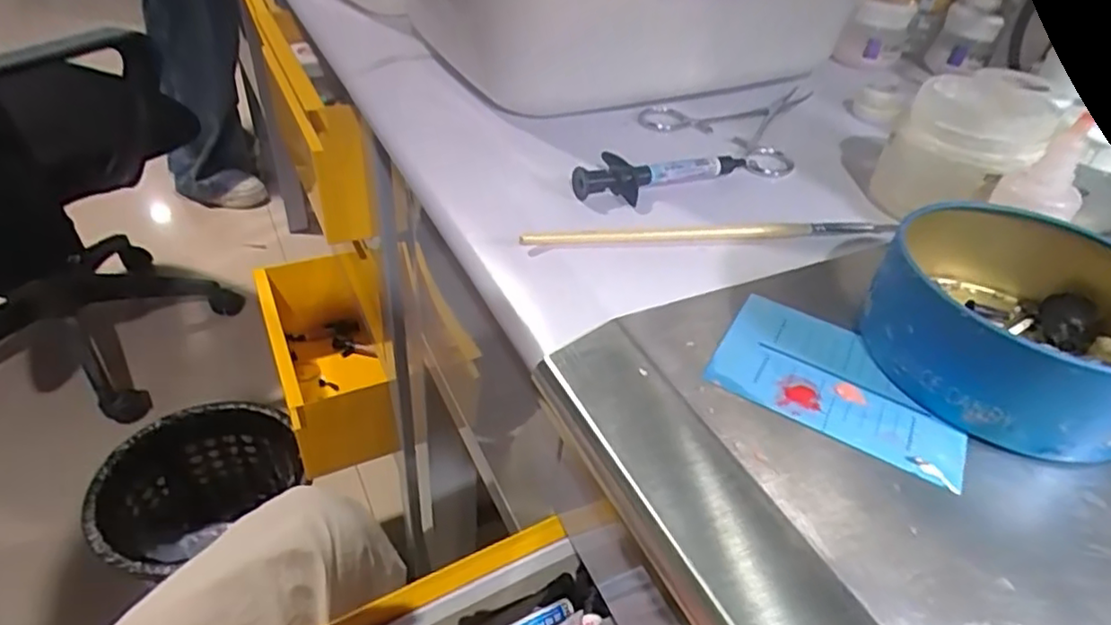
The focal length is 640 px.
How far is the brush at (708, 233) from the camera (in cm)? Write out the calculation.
Edge pixels: (517, 243), (898, 226)
Actual size parallel to the image plane ~ 17.2 cm
Size in the image = sqrt((898 - 517)**2 + (243 - 226)**2) = 381 px
Depth = focal length * actual size / size in the image = 640 * 17.2 / 381 = 28.9 cm
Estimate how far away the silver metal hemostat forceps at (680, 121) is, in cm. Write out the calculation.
Edge pixels: (637, 117), (812, 95)
Actual size parallel to the image plane ~ 11.0 cm
Size in the image = sqrt((812 - 637)**2 + (117 - 95)**2) = 176 px
Depth = focal length * actual size / size in the image = 640 * 11.0 / 176 = 40.0 cm
